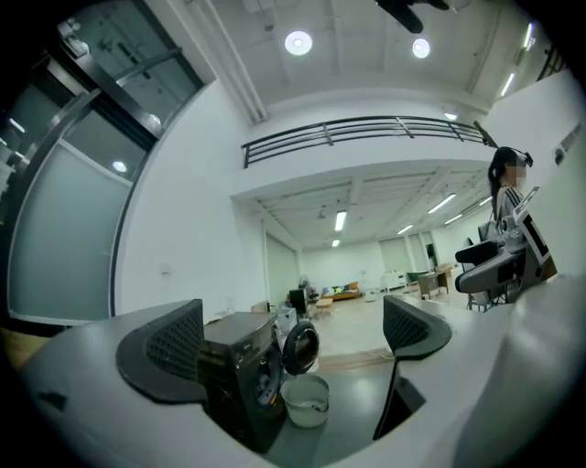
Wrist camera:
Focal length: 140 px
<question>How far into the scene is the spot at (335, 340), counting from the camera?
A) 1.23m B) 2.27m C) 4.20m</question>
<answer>B</answer>
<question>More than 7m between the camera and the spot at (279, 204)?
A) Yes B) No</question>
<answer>B</answer>
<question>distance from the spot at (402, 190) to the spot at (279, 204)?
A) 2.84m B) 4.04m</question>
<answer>A</answer>
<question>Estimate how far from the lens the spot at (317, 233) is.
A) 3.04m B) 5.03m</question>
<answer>B</answer>
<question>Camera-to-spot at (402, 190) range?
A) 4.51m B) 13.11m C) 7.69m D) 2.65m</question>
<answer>D</answer>
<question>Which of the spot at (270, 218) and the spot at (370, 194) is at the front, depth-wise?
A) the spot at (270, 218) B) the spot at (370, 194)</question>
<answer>B</answer>
